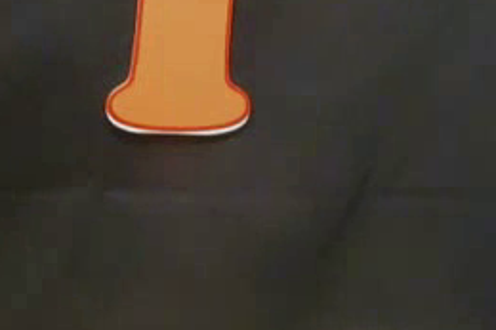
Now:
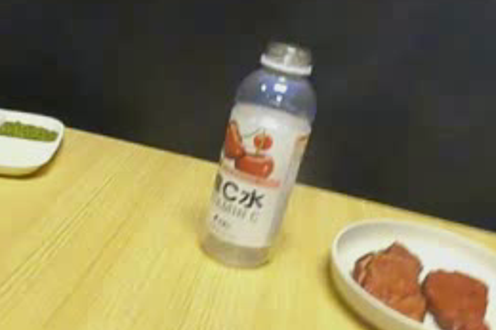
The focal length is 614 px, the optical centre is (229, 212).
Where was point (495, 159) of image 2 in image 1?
out of view
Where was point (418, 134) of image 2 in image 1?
out of view
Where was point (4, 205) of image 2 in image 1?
out of view
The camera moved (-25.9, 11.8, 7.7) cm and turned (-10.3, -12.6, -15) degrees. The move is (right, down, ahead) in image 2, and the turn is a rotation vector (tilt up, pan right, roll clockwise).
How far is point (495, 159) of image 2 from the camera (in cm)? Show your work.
Same point in image 1: out of view, so can't triangulate
Estimated depth ≈ 70.0 cm
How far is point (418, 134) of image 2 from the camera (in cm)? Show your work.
Same point in image 1: out of view, so can't triangulate
Estimated depth ≈ 70.5 cm
